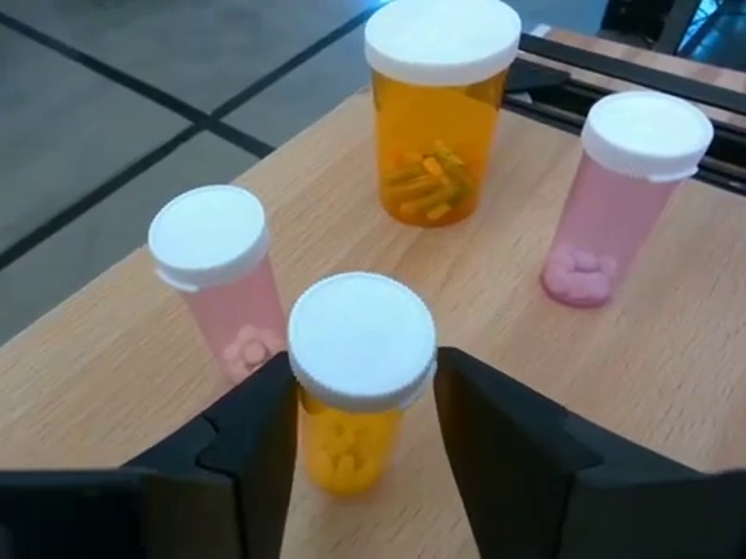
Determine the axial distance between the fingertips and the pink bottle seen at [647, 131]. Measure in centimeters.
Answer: 2.4 cm.
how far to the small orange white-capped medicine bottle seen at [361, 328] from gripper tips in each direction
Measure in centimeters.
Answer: 0.2 cm left / 1.7 cm up / 1.4 cm back.
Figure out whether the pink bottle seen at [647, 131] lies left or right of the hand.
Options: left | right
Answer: right
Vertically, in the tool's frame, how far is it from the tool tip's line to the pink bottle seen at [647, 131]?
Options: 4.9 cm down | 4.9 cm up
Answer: 4.9 cm up
